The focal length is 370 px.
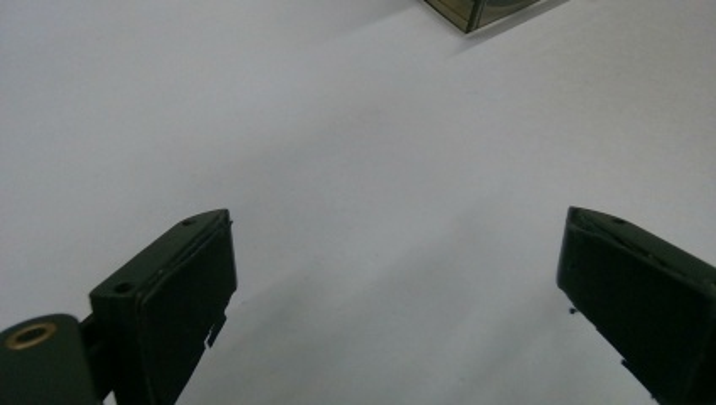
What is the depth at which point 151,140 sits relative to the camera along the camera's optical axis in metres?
0.152

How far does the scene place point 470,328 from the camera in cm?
11.8

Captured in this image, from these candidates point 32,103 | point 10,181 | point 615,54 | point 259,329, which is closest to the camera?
point 259,329

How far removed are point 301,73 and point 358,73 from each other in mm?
27

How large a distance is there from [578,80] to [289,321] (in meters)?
0.174

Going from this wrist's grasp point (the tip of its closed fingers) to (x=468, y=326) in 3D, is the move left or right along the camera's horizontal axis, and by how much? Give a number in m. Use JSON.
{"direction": "right", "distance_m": 0.026}

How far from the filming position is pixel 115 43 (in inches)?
7.19

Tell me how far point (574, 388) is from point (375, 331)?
0.204 feet

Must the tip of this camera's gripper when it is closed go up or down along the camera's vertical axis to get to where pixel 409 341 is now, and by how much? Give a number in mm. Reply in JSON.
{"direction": "down", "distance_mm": 36}

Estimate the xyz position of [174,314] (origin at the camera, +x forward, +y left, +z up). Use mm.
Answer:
(66, 33, -20)

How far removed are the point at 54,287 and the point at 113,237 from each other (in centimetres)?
2.3

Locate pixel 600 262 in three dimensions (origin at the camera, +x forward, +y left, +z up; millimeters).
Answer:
(78, -52, -13)

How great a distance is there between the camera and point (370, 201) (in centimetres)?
14.0

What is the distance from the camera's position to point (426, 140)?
156 millimetres

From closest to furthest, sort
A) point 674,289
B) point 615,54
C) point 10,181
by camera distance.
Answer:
point 674,289 → point 10,181 → point 615,54

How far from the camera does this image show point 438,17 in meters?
0.199

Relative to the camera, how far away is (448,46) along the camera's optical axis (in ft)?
0.617

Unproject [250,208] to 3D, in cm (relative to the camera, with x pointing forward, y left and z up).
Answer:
(13.7, 4.0, -0.2)

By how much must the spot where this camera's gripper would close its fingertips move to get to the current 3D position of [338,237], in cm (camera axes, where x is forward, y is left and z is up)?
(1.9, 1.7, -0.5)

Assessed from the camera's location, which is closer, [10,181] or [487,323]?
[487,323]

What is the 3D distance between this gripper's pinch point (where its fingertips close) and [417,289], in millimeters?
26

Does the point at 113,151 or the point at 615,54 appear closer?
the point at 113,151

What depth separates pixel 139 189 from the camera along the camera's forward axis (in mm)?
140

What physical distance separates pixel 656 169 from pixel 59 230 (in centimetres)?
23.4

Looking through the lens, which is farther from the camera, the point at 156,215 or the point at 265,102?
the point at 265,102

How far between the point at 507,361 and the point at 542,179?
74 millimetres

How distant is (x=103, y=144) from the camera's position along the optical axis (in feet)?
0.493
